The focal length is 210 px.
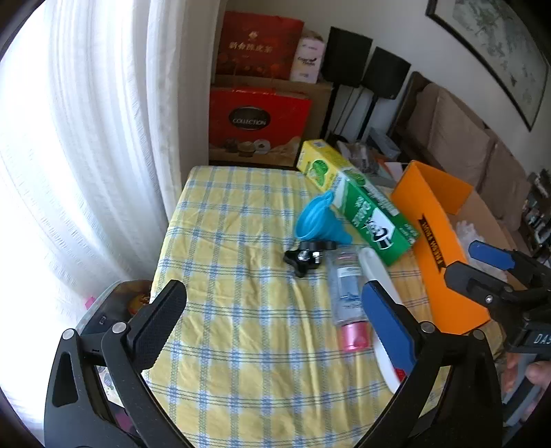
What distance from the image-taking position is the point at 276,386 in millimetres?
156

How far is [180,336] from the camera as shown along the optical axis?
0.175 metres

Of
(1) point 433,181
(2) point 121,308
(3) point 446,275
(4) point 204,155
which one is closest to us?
(3) point 446,275

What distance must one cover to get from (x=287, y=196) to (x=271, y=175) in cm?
5.3

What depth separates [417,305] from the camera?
23.2cm

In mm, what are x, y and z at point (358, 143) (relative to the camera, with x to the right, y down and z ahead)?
(330, -307, 744)

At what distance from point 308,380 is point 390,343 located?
139mm

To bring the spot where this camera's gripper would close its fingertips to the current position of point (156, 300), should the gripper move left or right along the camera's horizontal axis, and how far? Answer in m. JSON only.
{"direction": "left", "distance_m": 0.052}

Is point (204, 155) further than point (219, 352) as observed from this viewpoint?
Yes

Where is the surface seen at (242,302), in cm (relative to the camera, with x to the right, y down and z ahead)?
(-3.3, 8.4, 21.1)

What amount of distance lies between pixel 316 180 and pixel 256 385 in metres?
0.304

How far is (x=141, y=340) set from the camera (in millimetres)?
57

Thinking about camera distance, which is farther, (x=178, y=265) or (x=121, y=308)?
(x=121, y=308)

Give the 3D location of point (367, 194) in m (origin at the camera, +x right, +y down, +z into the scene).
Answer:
(0.131, -0.039, 0.274)

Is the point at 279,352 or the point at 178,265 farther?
the point at 178,265

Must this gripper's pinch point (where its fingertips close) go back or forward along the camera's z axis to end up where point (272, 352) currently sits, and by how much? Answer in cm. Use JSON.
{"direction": "forward", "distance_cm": 5.0}

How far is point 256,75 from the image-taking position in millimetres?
518

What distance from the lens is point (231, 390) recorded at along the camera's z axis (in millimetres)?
149

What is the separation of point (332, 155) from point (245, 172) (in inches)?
5.74

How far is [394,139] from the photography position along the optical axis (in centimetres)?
95.0

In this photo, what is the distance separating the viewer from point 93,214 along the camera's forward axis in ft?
0.902

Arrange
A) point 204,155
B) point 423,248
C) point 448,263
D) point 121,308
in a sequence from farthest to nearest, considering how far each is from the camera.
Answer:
point 204,155 → point 121,308 → point 423,248 → point 448,263

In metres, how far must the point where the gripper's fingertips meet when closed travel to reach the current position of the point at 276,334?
0.099

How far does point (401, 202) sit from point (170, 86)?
41.4cm

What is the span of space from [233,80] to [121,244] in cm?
52.6

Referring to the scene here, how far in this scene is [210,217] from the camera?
0.900ft

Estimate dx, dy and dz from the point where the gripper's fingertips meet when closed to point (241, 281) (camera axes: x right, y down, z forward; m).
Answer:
(-0.035, 0.030, 0.095)
